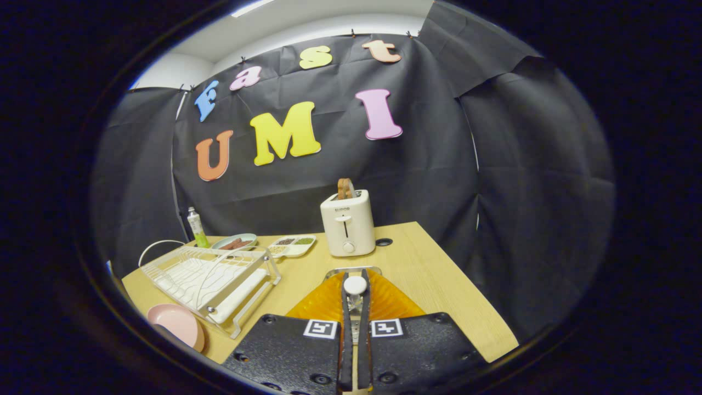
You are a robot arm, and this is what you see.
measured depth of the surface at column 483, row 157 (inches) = 24.3
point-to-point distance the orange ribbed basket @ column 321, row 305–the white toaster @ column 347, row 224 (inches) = 13.4
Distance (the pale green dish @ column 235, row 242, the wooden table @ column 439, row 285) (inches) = 29.6
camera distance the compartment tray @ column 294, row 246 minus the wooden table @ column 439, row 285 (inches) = 11.0
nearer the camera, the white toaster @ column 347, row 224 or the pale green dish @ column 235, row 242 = white toaster
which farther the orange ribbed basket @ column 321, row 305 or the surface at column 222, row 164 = surface at column 222, row 164
